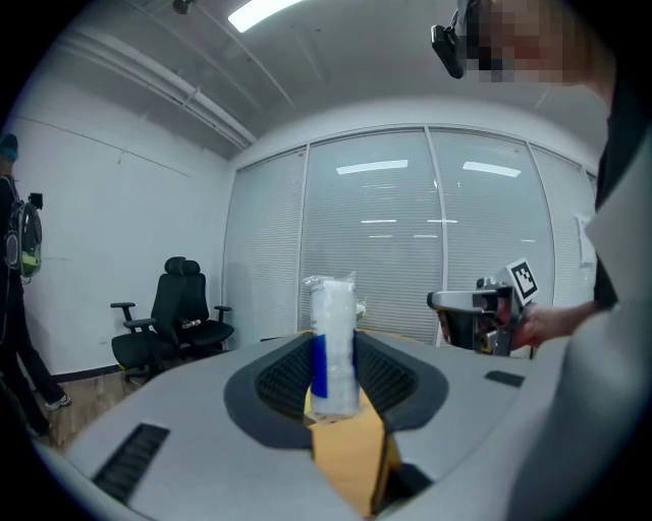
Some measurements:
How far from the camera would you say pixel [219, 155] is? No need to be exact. approximately 5 feet
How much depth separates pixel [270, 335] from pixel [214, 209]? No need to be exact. approximately 1 foot
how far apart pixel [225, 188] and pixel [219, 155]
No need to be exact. approximately 2 feet
